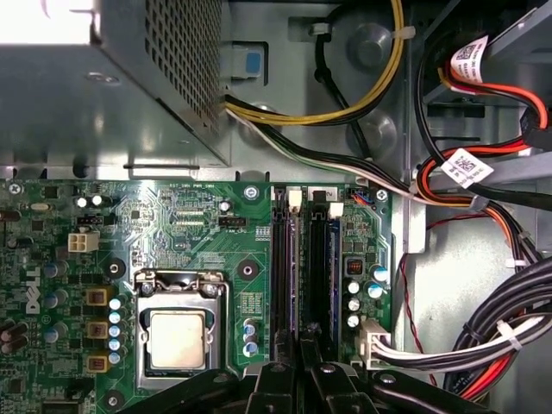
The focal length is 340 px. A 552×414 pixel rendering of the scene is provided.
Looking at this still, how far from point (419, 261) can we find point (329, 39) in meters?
0.14

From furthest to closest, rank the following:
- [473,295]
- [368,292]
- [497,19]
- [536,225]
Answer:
[473,295] → [368,292] → [536,225] → [497,19]

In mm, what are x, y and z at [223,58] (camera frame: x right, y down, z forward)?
(-26, -77, 172)

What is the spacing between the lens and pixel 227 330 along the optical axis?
188 millimetres

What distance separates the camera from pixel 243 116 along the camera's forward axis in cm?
17.7

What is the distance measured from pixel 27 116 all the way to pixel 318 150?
0.461 feet

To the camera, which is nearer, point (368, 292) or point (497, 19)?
point (497, 19)

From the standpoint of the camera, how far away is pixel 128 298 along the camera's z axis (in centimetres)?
18.9

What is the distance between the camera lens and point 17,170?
0.646 feet

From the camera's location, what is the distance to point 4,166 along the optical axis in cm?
19.7

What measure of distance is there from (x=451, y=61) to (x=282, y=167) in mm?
98

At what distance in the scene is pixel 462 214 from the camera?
0.670 ft

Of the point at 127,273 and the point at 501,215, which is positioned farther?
the point at 127,273

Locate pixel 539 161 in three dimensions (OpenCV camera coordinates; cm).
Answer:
(7.8, -1.4, 10.0)

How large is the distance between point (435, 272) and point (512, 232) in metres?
0.06

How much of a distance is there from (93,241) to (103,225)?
1.0 centimetres

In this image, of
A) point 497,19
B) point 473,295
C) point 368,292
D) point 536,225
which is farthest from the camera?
point 473,295

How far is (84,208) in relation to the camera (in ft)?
0.62

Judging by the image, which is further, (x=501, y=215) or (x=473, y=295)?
(x=473, y=295)

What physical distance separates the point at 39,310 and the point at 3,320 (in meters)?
0.02

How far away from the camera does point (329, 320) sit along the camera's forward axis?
6.84 inches

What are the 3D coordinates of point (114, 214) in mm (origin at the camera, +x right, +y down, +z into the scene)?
(-91, 2, 190)

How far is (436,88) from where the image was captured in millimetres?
179
